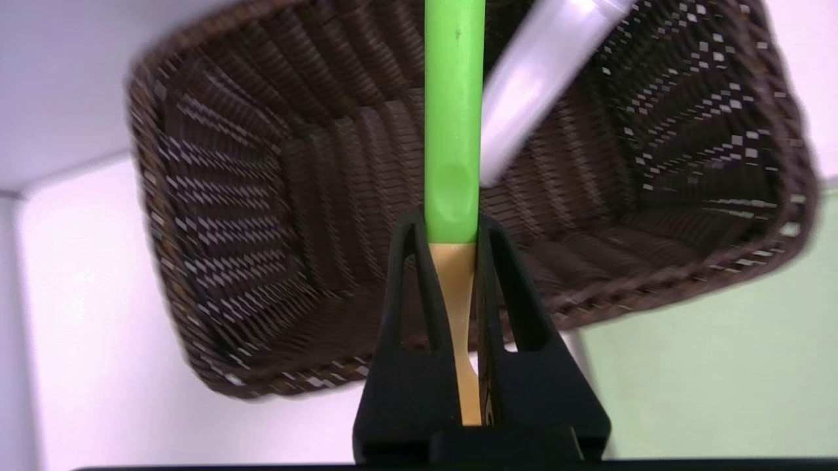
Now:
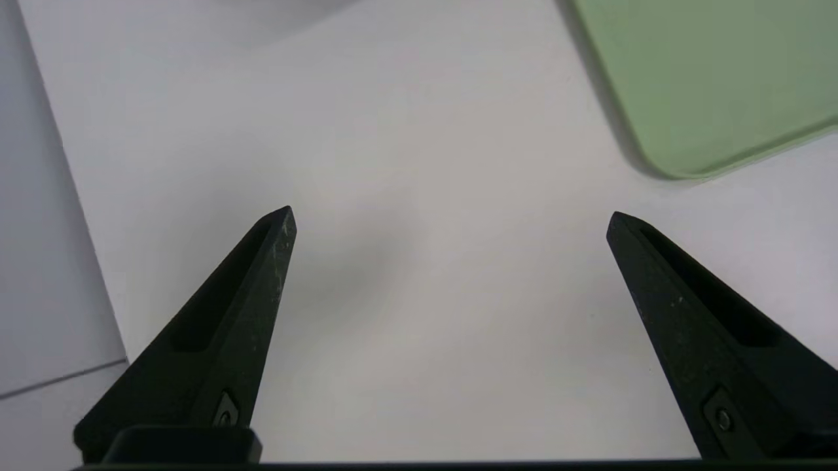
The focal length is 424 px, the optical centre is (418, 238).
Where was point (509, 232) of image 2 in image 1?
out of view
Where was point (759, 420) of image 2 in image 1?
on the gripper
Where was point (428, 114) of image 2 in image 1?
out of view
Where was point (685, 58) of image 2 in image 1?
out of view
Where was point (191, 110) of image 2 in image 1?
[185, 436]
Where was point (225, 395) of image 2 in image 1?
on the gripper
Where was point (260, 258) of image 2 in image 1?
on the gripper
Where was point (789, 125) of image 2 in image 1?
out of view
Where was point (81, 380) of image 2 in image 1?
out of view
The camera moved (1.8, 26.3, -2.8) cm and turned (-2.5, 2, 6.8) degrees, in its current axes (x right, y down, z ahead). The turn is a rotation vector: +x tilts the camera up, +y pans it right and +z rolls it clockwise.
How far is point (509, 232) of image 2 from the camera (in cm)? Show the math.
Same point in image 1: out of view, so can't triangulate
Depth ≈ 29.8 cm
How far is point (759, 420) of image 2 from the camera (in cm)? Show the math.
Same point in image 1: it moves with the camera, so can't triangulate
Depth ≈ 6.9 cm
